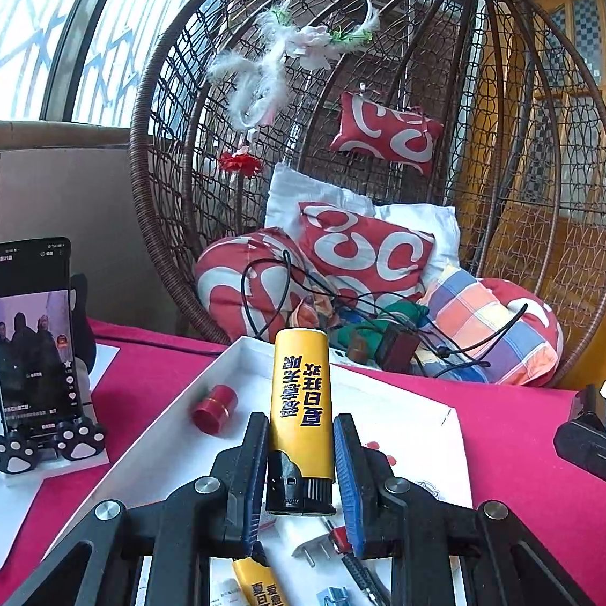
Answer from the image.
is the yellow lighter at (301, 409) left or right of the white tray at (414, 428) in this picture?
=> left
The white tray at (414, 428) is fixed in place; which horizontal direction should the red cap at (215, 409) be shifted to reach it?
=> right
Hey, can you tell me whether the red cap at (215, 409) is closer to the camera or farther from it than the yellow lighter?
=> farther
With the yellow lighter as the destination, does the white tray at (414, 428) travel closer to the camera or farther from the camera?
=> closer
